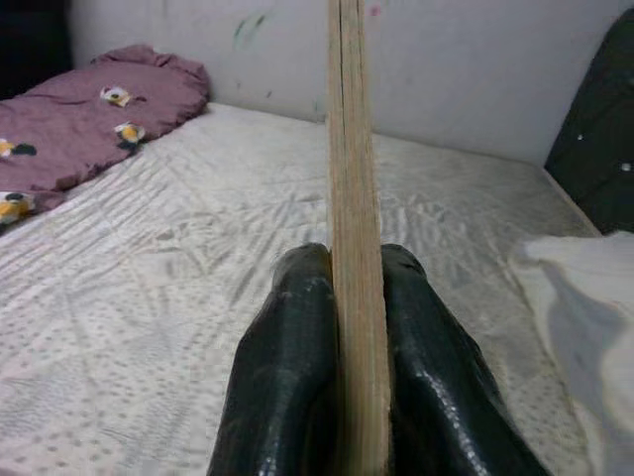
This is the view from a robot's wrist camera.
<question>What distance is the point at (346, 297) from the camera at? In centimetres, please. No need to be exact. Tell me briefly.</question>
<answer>Approximately 7 centimeters.</answer>
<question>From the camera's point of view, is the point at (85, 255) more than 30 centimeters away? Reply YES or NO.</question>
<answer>YES</answer>
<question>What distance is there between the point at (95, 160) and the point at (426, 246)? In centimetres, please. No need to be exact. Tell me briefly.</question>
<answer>About 80 centimeters apart.</answer>
